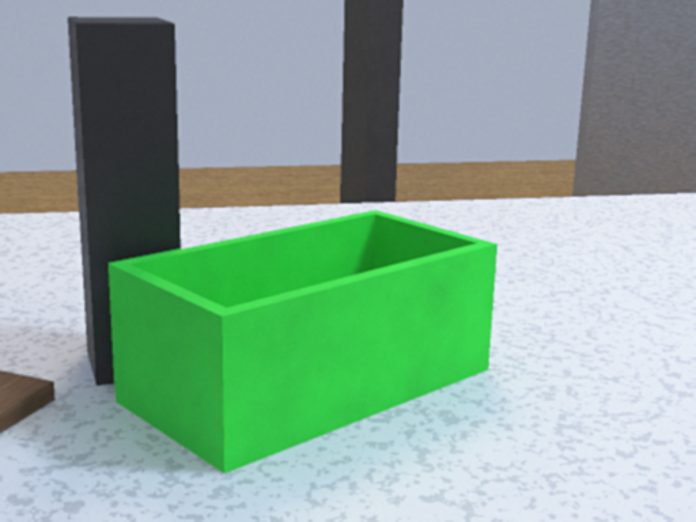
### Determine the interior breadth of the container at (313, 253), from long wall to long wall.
about 3.3 inches

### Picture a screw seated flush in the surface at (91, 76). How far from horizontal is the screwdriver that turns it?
about 0°

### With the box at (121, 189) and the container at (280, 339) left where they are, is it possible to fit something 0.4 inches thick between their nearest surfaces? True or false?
false

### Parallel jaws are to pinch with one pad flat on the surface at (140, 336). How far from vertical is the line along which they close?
about 90°

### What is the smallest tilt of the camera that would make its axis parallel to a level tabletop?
about 17°

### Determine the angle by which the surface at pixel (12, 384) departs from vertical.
about 90°

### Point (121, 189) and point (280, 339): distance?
about 5.0 inches

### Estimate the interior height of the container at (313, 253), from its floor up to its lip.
about 2.7 inches

